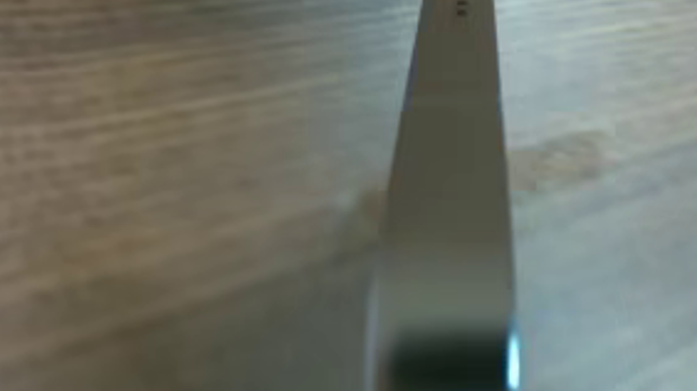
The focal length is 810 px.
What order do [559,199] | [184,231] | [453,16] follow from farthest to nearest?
[559,199] → [184,231] → [453,16]

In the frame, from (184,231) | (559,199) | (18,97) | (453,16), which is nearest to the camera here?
(453,16)

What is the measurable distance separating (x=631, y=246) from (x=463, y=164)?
0.184 m

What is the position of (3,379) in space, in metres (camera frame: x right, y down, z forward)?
(-0.061, 0.033, 0.153)

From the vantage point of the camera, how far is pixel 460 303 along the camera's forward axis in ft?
0.196

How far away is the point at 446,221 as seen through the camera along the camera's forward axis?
6.8cm

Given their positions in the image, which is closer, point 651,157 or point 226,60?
point 226,60

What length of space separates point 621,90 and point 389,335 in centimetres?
18.3

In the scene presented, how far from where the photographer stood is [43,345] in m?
0.155

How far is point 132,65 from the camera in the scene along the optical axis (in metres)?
0.151

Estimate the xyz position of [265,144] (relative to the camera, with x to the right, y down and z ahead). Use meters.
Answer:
(-0.016, -0.010, 0.168)

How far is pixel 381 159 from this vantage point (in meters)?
0.184

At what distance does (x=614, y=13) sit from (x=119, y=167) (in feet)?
0.445

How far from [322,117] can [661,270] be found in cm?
13.9

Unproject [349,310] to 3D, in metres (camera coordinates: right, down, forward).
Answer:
(0.001, 0.027, 0.189)

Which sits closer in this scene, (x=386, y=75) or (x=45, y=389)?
(x=45, y=389)

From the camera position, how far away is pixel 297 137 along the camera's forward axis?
0.564 ft

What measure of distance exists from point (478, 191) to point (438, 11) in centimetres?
4.6

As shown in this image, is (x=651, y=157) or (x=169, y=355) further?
(x=651, y=157)

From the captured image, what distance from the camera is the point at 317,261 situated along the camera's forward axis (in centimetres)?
18.2

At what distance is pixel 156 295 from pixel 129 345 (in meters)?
0.011

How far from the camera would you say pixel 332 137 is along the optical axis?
0.176 meters

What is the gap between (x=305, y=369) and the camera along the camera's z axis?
18.7 centimetres
